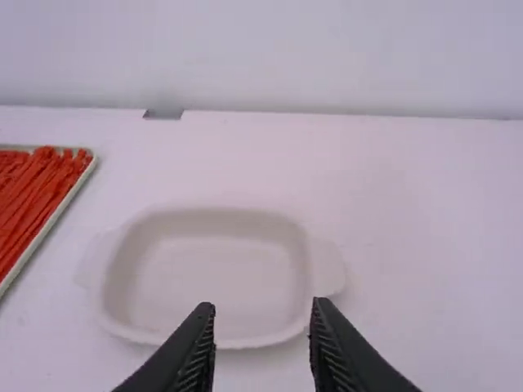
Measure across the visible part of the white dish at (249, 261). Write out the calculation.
Actual size ≈ 22.9 cm
Edges: (79, 278), (344, 278)
Size in pixels = 344 - 79 = 265 px
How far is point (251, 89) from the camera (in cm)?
52.9
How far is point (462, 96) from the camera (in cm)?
50.3
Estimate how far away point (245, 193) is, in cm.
40.2
